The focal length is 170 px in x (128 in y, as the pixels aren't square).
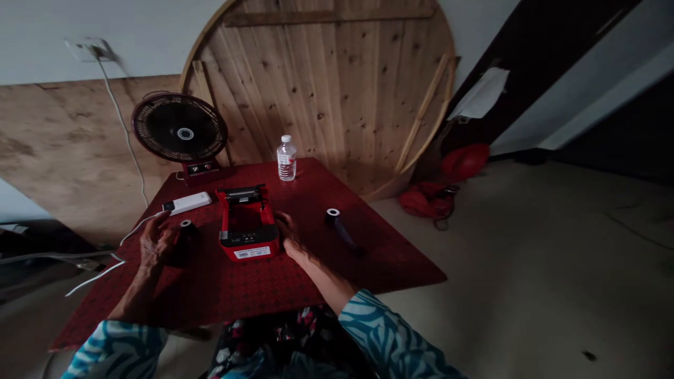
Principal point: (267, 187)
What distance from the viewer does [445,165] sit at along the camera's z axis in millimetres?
1663

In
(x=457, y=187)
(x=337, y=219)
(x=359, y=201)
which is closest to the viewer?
(x=337, y=219)

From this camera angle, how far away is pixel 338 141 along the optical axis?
1018 millimetres

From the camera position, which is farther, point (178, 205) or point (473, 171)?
point (473, 171)

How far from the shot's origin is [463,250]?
3.726ft

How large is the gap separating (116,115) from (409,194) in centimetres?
197.1

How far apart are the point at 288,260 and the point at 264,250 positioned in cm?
7.5

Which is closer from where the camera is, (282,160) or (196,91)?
(282,160)

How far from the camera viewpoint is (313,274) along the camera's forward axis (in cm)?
32.2

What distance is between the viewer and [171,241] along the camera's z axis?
348 millimetres

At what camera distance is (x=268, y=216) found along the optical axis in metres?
0.408

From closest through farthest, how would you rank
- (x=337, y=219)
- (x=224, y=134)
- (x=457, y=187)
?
(x=337, y=219) → (x=224, y=134) → (x=457, y=187)

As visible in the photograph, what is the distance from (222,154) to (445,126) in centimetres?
179.4

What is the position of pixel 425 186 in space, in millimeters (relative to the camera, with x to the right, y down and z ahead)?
(1230, -14, 1319)

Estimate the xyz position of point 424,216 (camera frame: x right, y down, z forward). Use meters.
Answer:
(1.227, 0.300, 1.322)

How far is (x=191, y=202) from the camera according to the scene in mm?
568

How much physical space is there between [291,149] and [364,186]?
1.025 meters

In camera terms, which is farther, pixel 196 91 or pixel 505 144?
pixel 505 144

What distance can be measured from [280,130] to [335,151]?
0.399m

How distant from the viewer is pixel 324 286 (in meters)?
0.307

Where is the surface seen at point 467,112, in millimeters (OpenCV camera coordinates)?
(1471, -733, 1248)

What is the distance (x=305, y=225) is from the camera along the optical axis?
1.500 feet

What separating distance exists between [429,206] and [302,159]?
1.213 m
